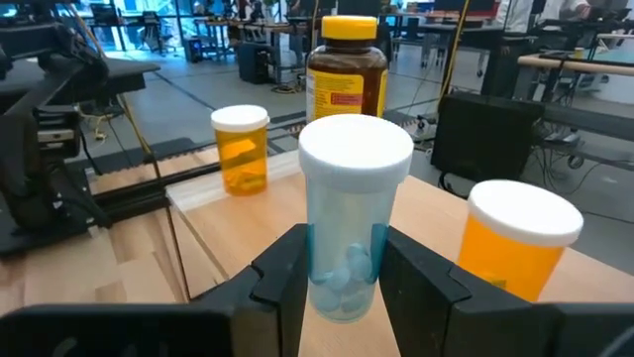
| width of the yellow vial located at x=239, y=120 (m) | 0.038 |
